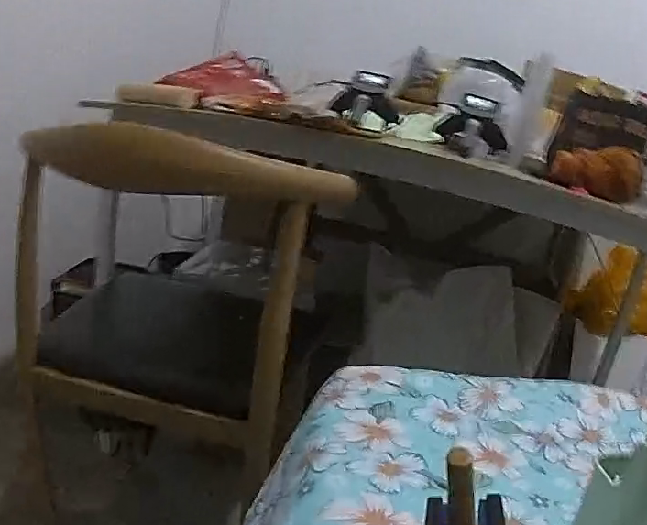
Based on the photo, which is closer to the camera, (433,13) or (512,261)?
(512,261)

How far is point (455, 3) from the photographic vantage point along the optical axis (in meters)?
1.972

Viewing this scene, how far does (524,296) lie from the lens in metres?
1.426

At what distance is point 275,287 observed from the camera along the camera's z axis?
24.50 inches

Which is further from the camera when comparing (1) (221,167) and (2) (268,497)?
(1) (221,167)

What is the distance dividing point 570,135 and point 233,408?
797 millimetres

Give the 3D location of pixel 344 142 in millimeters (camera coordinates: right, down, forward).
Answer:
(26, -184, 855)

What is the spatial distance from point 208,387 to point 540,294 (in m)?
1.124

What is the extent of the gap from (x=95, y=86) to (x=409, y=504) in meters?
1.695

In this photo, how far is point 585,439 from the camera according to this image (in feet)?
1.678

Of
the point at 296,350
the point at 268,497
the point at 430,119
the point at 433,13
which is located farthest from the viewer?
the point at 433,13

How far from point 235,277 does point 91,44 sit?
101.3 cm

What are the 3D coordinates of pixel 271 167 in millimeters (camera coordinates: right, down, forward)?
(-54, -97, 569)

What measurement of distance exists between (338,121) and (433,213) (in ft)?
3.441

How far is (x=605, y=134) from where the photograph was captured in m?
0.957

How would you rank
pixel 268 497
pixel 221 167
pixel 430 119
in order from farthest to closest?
pixel 430 119, pixel 221 167, pixel 268 497

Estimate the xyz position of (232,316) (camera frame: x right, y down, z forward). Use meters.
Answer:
(-0.150, 0.083, 0.916)

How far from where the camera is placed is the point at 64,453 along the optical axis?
3.729 ft

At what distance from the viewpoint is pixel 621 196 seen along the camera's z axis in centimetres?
93.8

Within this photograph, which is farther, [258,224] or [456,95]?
[258,224]

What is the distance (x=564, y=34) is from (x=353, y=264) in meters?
1.183

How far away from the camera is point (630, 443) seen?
1.674ft

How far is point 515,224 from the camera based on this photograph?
1738mm
